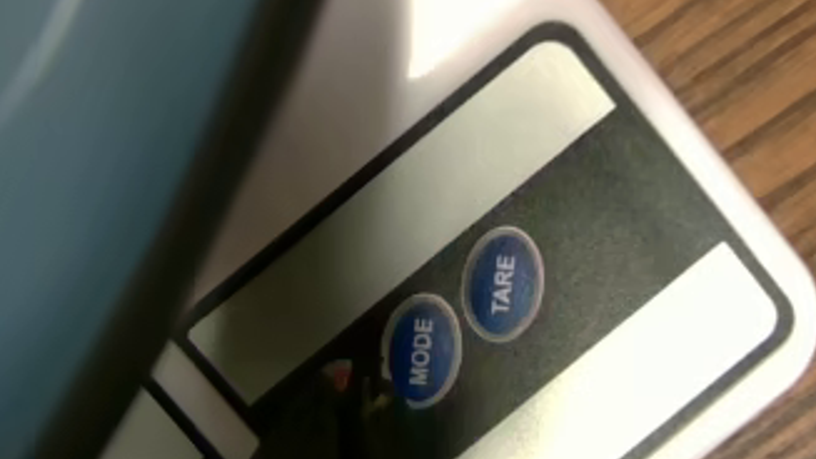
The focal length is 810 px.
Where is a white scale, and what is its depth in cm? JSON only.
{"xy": [485, 123], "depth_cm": 10.8}
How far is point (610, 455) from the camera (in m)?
0.111
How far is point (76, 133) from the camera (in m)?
0.111
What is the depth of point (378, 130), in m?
0.108
